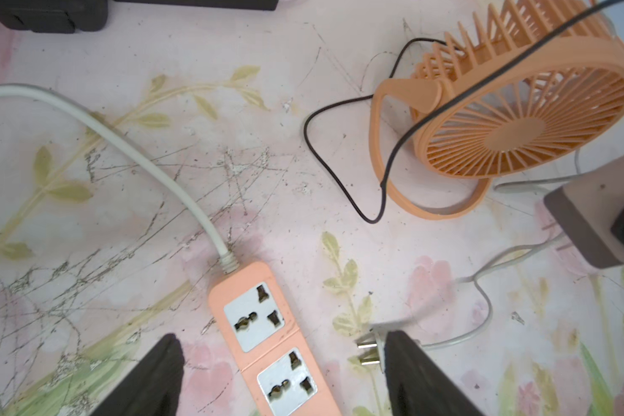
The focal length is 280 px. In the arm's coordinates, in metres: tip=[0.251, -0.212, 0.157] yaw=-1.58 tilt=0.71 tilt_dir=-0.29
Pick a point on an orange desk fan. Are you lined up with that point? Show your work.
Orange desk fan: at (557, 99)
Going straight down, the gripper lands at: (246, 298)
Gap right in the image ≈ 0.187 m
Gap up in the image ≈ 0.119 m
Image right, in the arm's axes = (cos(yaw), sin(yaw)) = (cos(-1.58), sin(-1.58)) = (-0.009, -1.000)
Image up, in the arm's axes = (-sin(yaw), cos(yaw)) = (1.000, -0.009)
Move = gap right × image right + gap up × image up = 0.187 × (-0.009, -1.000) + 0.119 × (1.000, -0.009) = (0.117, -0.188) m
Target = tip + move = (0.251, -0.212) + (0.117, -0.188) = (0.368, -0.400) m
Distance to move = √(0.117² + (-0.188)²) = 0.221 m
Lined up (within 0.02 m)? 0.221 ≥ 0.02, so no
